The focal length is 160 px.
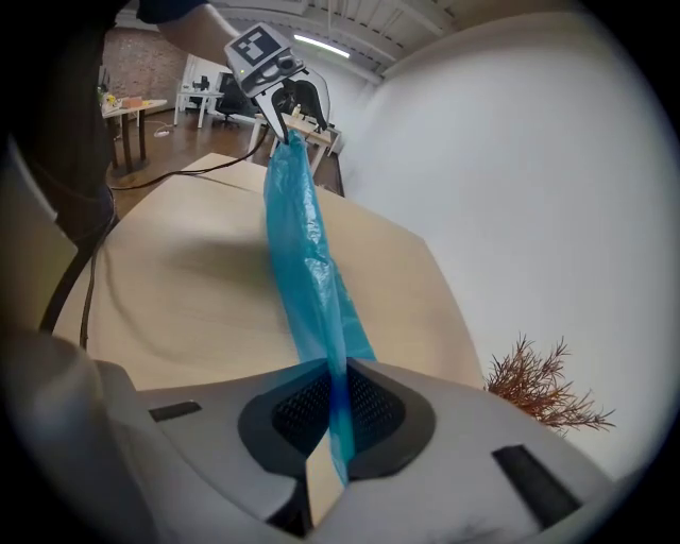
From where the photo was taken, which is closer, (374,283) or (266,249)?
(266,249)

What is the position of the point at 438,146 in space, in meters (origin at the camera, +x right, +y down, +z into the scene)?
(0.663, -0.881, 0.824)

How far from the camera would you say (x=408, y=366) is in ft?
0.933

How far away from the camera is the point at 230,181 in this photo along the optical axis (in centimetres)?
35.3

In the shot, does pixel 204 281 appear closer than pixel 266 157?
Yes

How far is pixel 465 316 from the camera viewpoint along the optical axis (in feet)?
1.725

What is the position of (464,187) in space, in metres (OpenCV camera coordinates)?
(0.619, -0.437, 0.630)

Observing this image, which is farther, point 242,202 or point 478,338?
point 478,338

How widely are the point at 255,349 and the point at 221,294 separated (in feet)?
0.308

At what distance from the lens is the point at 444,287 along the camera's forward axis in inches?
23.24

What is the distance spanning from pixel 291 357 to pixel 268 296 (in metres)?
0.099

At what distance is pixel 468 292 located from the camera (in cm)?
54.3

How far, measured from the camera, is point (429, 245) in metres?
0.781

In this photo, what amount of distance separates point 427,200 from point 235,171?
0.981 m

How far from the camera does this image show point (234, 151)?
2.109 metres

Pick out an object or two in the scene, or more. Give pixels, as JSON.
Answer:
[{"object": "blue film", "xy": [302, 255]}]

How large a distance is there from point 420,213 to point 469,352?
0.797 m

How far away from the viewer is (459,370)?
13.66 inches
